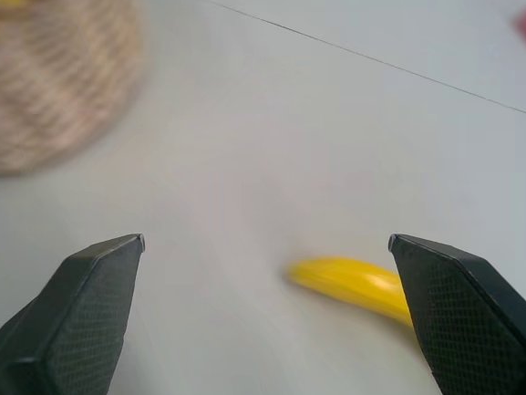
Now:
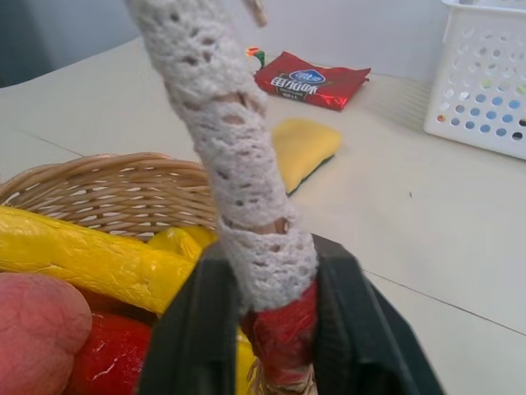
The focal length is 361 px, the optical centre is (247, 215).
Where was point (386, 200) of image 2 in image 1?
out of view
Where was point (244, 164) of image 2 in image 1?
out of view
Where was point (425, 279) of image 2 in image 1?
[232, 11]
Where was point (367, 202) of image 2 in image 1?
out of view
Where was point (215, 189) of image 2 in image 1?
out of view
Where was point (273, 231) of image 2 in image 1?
out of view
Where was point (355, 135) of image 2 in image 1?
out of view
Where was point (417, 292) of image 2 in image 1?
[223, 19]
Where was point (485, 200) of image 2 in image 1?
out of view
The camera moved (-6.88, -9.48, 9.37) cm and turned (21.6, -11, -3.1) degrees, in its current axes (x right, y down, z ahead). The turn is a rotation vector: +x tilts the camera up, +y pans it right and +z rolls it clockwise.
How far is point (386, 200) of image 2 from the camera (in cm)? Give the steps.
Same point in image 1: out of view, so can't triangulate
Depth ~ 31.9 cm
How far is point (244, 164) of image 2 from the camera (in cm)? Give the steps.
Same point in image 1: out of view, so can't triangulate
Depth ~ 6.2 cm
